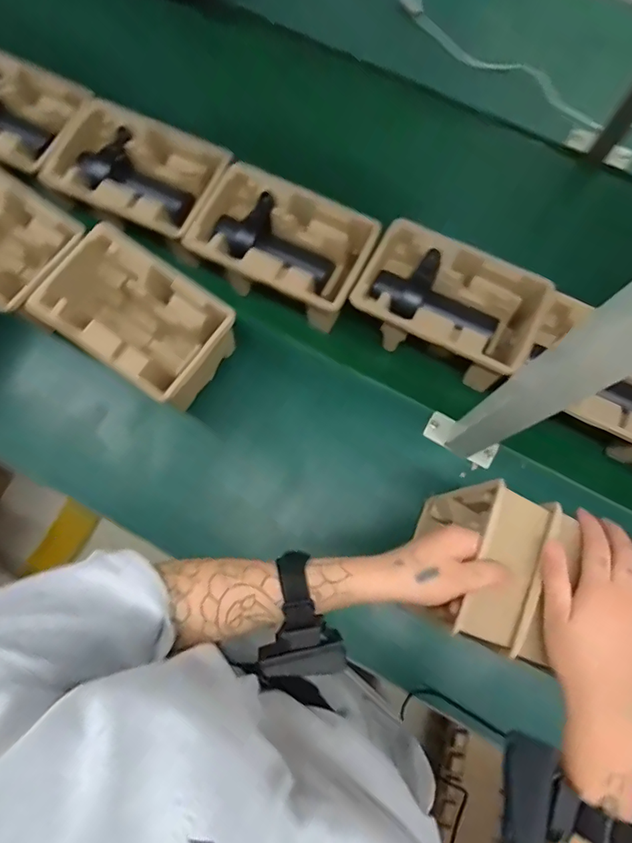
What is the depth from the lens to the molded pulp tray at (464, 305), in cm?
66.1
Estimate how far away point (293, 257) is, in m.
0.636
